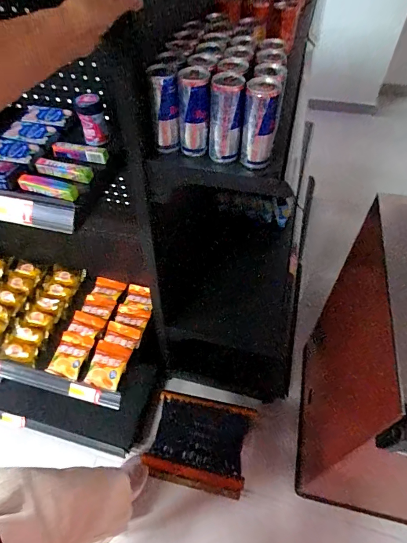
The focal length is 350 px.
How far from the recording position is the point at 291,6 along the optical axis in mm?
875

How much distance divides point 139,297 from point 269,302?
1.680 ft

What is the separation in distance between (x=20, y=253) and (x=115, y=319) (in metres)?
0.448

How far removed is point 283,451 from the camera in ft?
4.043

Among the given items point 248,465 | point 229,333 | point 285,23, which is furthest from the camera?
point 229,333

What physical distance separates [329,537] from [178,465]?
507 mm

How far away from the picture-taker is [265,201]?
1329mm

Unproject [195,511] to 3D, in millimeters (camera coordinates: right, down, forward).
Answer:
(-27, 786, 1162)

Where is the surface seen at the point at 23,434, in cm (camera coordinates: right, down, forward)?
(-64.2, 58.0, 125.8)

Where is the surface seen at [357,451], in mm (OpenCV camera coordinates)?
(486, 567, 1118)

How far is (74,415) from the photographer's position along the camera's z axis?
1280 millimetres

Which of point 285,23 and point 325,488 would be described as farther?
point 325,488

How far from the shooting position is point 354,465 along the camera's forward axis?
1.119m

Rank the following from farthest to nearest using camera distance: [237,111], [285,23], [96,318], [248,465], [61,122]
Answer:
[248,465]
[96,318]
[285,23]
[61,122]
[237,111]

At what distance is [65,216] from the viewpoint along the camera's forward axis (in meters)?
0.568

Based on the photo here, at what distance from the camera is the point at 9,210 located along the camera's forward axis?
595mm

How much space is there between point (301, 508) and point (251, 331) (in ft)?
1.937

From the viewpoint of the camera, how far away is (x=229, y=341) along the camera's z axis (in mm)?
1408

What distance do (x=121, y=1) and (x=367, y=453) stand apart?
128.9 centimetres

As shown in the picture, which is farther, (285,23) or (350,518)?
(350,518)

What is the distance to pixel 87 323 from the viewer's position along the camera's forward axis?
1083 millimetres

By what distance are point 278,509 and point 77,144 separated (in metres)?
1.199

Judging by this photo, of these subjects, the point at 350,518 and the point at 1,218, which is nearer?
the point at 1,218
